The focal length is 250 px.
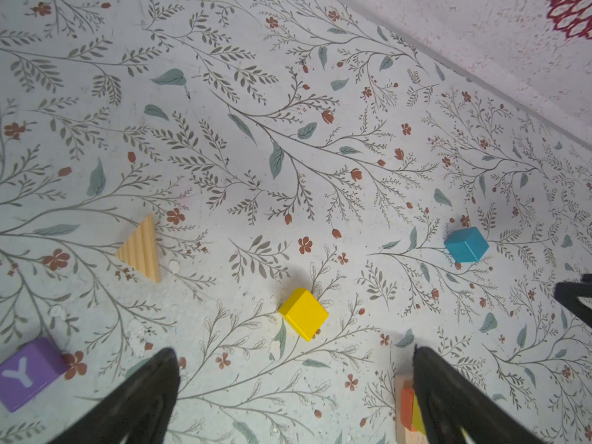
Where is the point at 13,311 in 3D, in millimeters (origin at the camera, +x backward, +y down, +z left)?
(-187, 62, 209)

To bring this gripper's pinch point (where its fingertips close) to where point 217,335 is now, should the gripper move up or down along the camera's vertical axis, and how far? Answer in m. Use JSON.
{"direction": "down", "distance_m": 0.044}

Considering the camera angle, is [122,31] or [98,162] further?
[122,31]

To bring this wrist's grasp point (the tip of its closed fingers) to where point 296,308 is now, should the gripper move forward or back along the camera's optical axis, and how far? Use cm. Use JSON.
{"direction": "forward", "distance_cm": 12.5}

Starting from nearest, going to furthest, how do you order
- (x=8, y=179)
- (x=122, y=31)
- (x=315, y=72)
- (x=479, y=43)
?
(x=8, y=179)
(x=122, y=31)
(x=315, y=72)
(x=479, y=43)

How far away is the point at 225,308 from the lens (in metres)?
0.23

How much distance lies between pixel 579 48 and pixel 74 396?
2.399 ft

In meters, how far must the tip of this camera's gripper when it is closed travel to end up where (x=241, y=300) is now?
0.15

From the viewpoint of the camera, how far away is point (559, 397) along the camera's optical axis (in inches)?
13.07

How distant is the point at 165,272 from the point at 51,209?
0.326 ft

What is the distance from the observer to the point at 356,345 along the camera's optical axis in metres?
0.26

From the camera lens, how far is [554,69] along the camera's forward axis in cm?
41.1

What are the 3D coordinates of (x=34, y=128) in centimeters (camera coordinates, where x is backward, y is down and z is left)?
(-21.2, -7.4, 22.0)

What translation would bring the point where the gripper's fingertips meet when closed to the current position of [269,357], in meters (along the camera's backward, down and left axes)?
(-0.139, 0.068, 0.025)

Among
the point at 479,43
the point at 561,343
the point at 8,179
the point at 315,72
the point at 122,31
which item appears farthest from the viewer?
the point at 479,43

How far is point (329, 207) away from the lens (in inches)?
11.07

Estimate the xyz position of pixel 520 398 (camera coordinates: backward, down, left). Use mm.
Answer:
(-312, 207, -283)

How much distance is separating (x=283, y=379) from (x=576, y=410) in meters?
0.42

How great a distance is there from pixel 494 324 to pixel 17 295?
0.49 m

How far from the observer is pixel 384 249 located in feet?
0.96

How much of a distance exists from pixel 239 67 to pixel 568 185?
0.57 m

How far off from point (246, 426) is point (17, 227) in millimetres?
238

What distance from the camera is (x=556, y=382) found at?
1.101 feet

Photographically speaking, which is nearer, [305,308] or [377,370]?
[305,308]

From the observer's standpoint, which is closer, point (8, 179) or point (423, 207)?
point (8, 179)

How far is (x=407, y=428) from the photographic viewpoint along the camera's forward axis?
0.772 ft

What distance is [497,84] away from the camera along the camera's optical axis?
1.455ft
